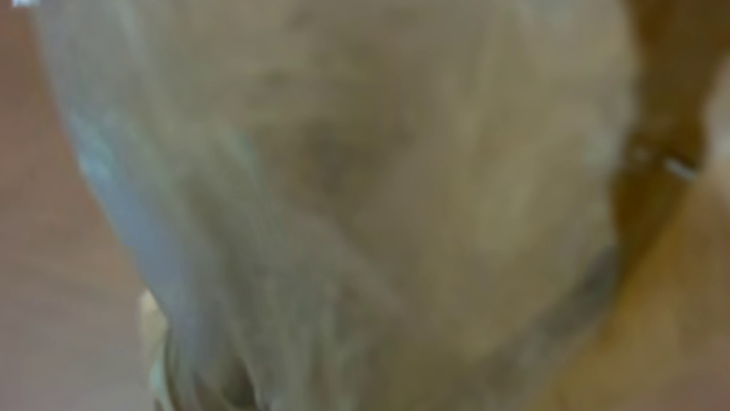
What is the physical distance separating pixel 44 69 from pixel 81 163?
7.6cm

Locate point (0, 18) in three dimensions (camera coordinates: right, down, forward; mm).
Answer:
(-255, -131, 393)

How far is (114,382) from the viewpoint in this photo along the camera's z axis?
13.41 inches

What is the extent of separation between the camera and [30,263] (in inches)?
13.78

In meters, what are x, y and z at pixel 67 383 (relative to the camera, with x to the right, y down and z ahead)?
(-0.180, 0.108, 0.335)

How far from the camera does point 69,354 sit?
0.34m

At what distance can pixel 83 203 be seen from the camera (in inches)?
14.48

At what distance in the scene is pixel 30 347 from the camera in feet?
1.10

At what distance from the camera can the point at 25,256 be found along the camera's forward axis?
0.35 metres

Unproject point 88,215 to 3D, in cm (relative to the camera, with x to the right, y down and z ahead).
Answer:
(-18.1, 0.7, 36.6)

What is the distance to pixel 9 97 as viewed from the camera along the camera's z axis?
378 mm

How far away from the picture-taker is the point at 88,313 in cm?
34.9

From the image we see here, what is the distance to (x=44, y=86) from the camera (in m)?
0.39
